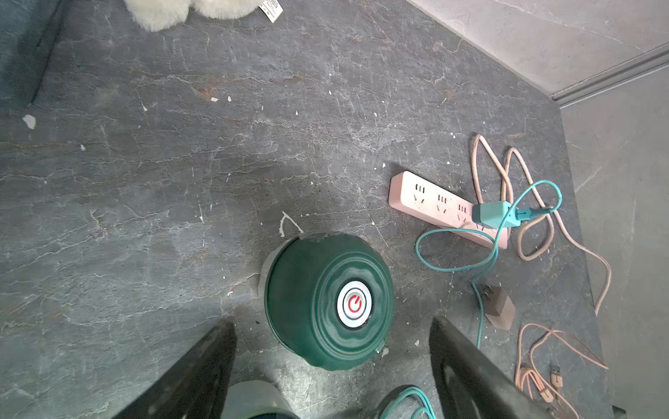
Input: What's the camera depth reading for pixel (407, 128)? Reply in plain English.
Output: Pixel (407, 128) sits about 14.2 inches away.
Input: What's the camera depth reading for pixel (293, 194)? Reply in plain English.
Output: Pixel (293, 194) sits about 10.3 inches away.
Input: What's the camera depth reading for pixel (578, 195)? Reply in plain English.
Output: Pixel (578, 195) sits about 25.6 inches away.
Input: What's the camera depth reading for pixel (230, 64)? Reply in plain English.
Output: Pixel (230, 64) sits about 9.7 inches away.
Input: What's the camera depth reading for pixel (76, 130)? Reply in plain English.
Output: Pixel (76, 130) sits about 7.2 inches away.
